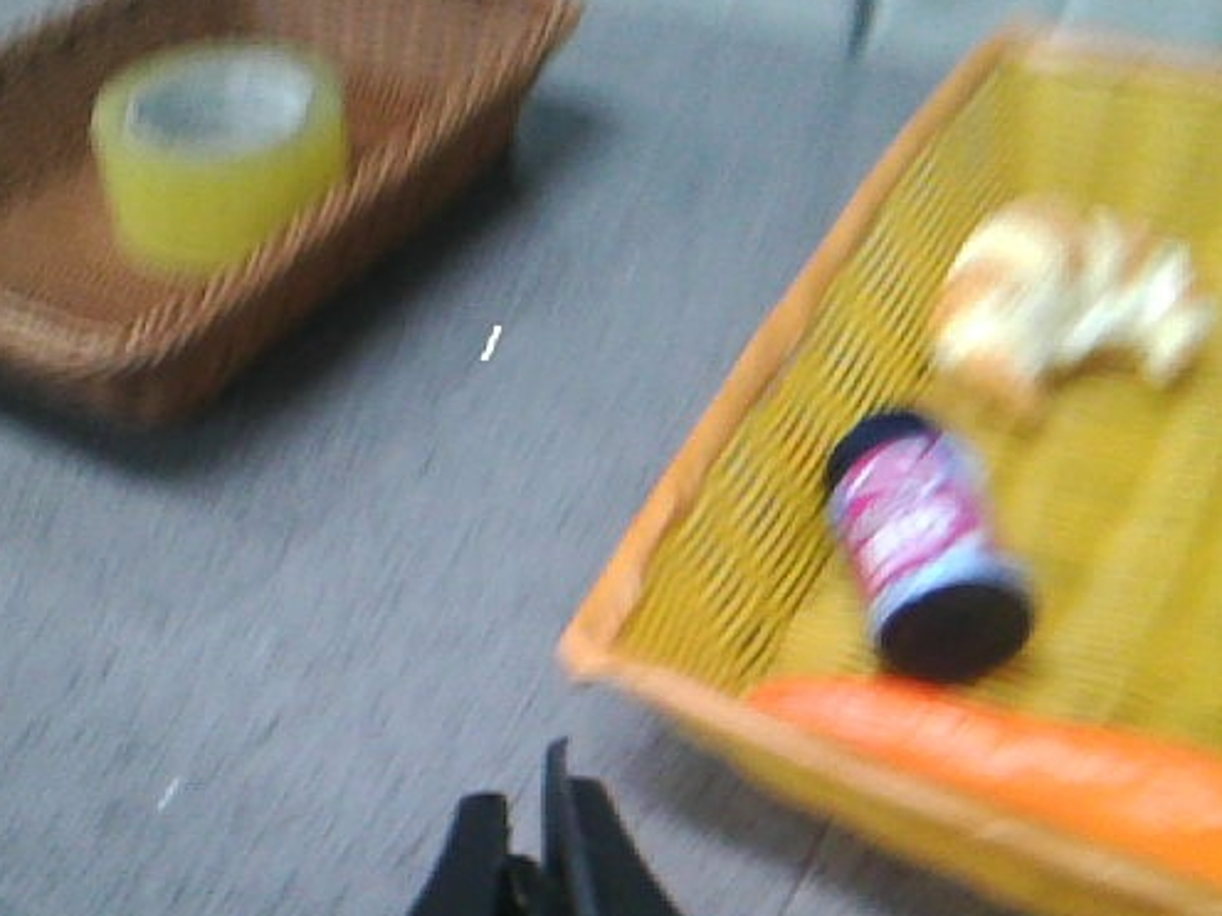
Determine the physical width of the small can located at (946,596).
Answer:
4.0 cm
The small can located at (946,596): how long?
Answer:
8.8 cm
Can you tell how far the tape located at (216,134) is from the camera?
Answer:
55.9 cm
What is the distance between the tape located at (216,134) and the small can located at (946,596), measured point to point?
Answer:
39.1 cm
